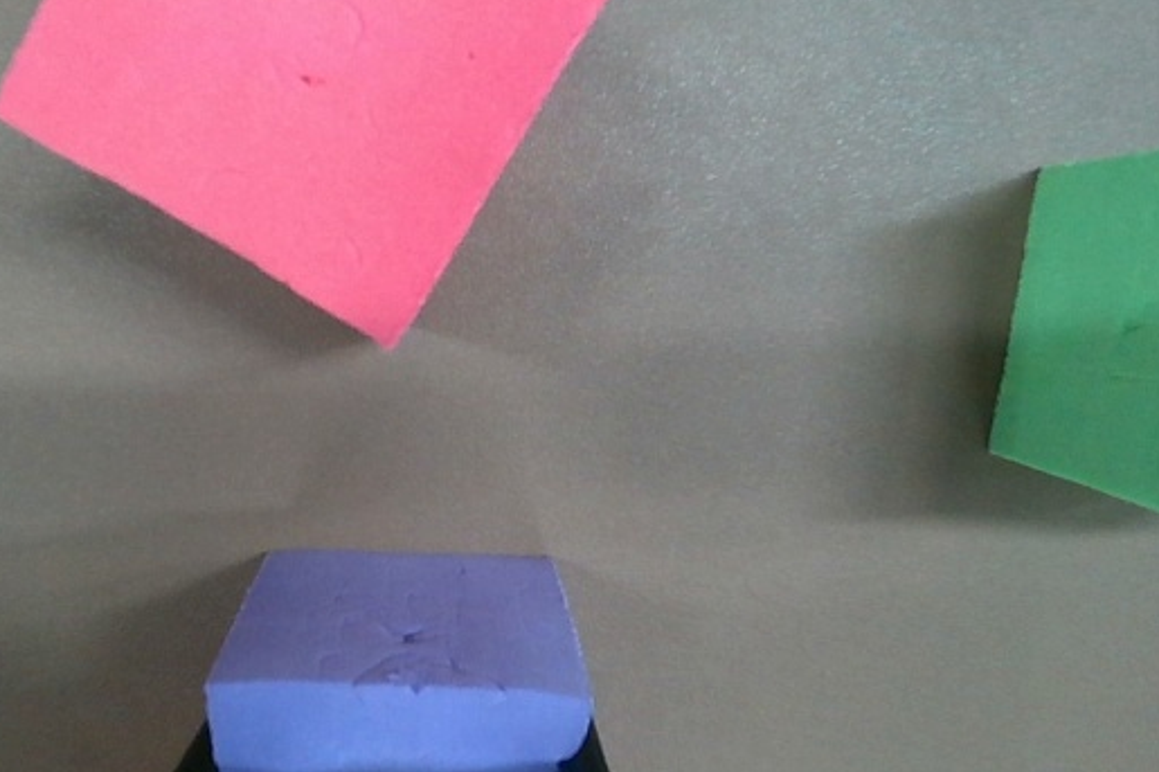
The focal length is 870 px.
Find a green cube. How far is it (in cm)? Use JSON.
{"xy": [1094, 338], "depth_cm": 15.5}
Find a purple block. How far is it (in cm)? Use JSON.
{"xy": [397, 732], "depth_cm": 12.8}
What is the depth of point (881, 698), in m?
0.193
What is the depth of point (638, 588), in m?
0.187
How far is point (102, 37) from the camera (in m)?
0.109
